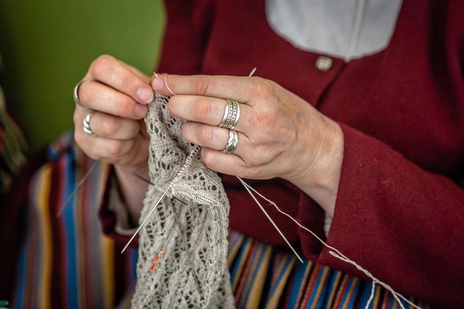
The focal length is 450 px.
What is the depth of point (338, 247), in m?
0.367
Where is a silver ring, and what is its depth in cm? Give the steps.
Position in the image: (230, 114)
Endpoints: (227, 128), (235, 101)
Size in the image = sqrt((235 - 227)^2 + (128 - 101)^2) = 28 px
Real size: about 2.0 cm
Distance from the camera = focal length * real size / size in the image = 450 * 2.0 / 28 = 32.1 cm
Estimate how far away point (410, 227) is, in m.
0.372
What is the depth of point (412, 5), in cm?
40.7
